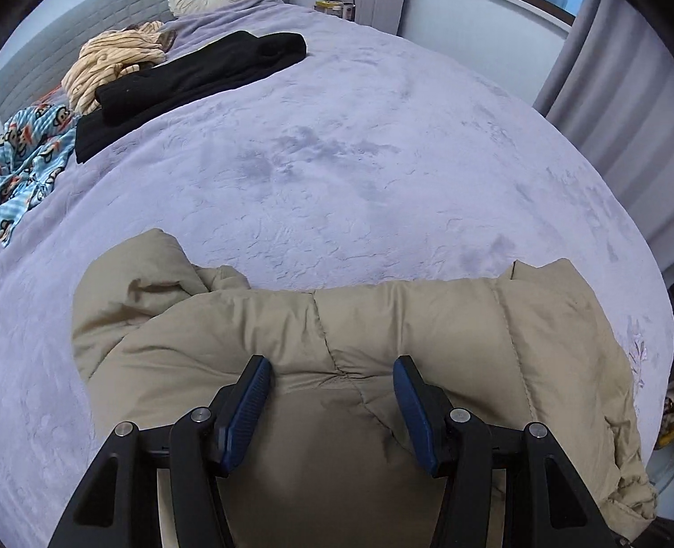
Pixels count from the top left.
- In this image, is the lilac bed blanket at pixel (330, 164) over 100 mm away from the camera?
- yes
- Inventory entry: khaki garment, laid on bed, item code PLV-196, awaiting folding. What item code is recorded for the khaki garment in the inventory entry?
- The recorded item code is PLV-196.
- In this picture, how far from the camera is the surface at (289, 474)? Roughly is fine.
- 76 mm
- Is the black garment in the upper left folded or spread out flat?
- The black garment is folded.
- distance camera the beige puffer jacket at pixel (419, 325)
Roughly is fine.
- 126 mm
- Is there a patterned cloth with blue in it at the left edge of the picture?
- Yes, a patterned cloth with blue in it lies at the left edge.
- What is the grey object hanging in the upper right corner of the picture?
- A grey curtain
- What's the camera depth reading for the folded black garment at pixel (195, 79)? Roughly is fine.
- 358 mm
